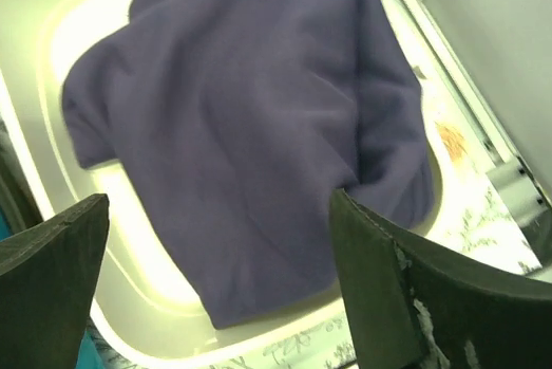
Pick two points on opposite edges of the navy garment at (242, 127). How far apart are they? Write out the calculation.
Actual size ≈ 22.0 cm
Edges: (133, 183), (399, 47)
Size in the image = √((399 − 133)² + (183 − 47)²) = 299 px
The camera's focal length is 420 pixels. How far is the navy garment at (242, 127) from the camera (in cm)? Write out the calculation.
Distance from the camera = focal length × actual size ÷ size in the image = 420 × 22.0 ÷ 299 = 30.9 cm
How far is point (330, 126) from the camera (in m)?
0.28
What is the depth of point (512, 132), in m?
0.37
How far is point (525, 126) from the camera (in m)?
0.36
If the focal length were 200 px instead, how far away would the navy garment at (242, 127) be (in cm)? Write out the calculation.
Distance from the camera = focal length × actual size ÷ size in the image = 200 × 22.0 ÷ 299 = 14.7 cm
